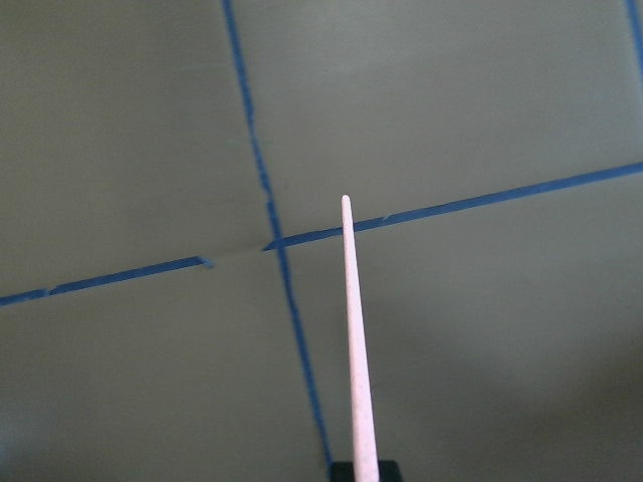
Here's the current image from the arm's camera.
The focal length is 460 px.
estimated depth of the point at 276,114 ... 485 millimeters.
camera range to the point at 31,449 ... 523 millimeters.
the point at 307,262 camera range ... 489 millimeters.
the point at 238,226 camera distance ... 492 millimeters.
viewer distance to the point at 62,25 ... 497 millimeters.
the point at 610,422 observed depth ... 476 millimeters.
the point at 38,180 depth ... 506 millimeters.
